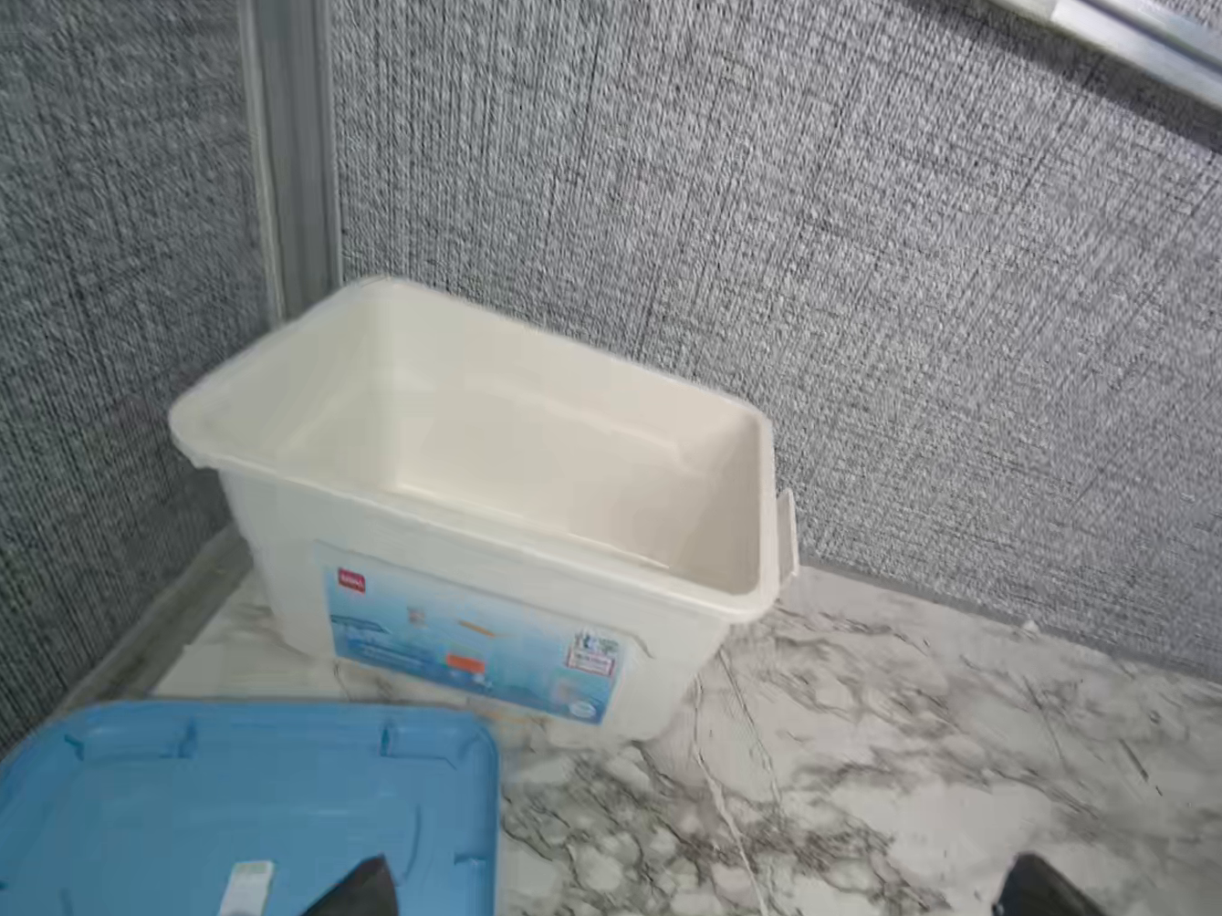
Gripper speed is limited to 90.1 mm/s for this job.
Work out how far the large white tub near (287,550) is from the camera's viewpoint.
The depth is 13.6 inches.

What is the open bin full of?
Nothing visible; it looks empty.

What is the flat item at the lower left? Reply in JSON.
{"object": "plastic lid"}

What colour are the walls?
The walls are grey.

Does the large white tub near (287,550) have a width larger than 8 inches? Reply YES or NO.
YES

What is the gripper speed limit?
The gripper speed limit is 90.1 mm/s.

